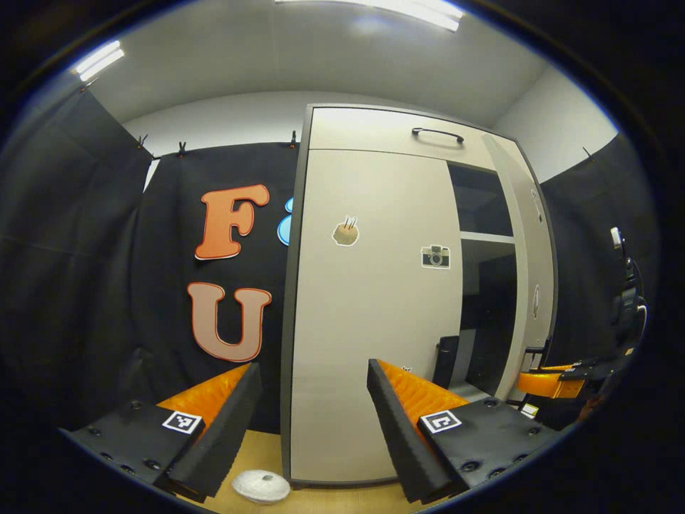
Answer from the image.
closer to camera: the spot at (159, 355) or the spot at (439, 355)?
The spot at (439, 355)
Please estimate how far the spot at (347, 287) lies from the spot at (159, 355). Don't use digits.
Thirty-three inches
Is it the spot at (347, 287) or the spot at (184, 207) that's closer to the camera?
The spot at (347, 287)
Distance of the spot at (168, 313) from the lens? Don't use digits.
Twenty-six inches
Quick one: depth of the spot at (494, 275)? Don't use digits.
Twenty-one inches
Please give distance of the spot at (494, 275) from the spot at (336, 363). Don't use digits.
Twenty inches
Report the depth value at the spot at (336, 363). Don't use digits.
Twelve inches
